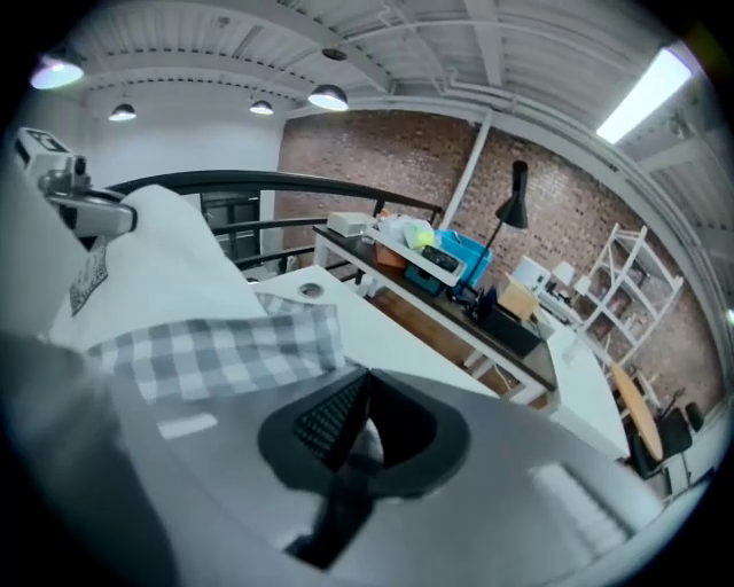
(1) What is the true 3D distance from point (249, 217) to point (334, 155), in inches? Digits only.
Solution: 158.5
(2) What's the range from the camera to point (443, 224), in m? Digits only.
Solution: 2.317
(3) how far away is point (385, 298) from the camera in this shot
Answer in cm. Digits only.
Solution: 182.4
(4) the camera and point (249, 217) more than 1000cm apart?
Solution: No
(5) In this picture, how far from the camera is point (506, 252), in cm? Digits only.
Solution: 198.8
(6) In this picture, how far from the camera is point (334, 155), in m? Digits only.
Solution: 3.321
